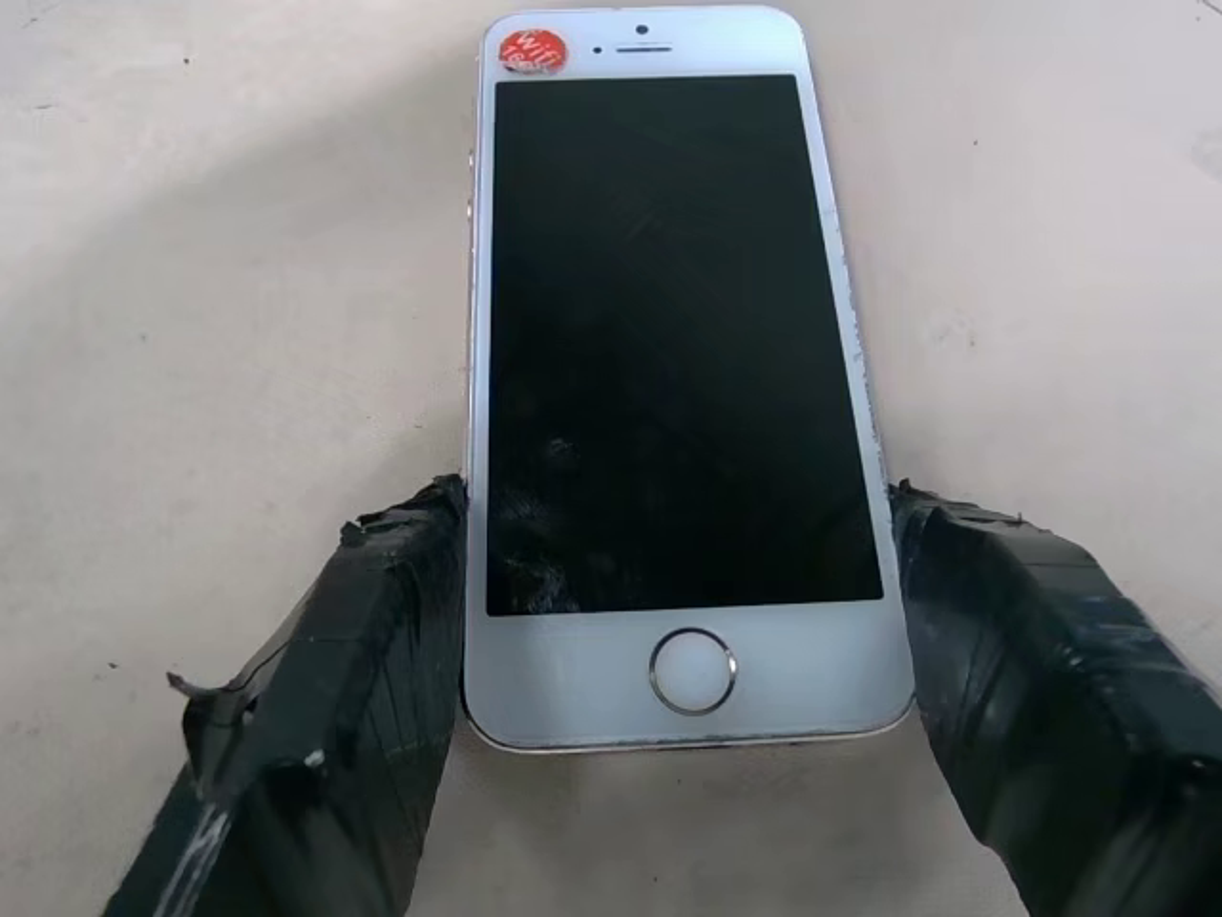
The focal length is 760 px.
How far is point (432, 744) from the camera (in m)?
0.081
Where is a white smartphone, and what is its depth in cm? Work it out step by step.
Location: (669, 344)
Edge pixels: (468, 384), (863, 369)
Size in the image = √((863 - 468)² + (384 - 369)²) = 395 px
True size ≈ 5.5 cm
Depth = focal length × true size / size in the image = 760 × 5.5 / 395 = 10.6 cm
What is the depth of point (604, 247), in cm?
11.2
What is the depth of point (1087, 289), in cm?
11.3
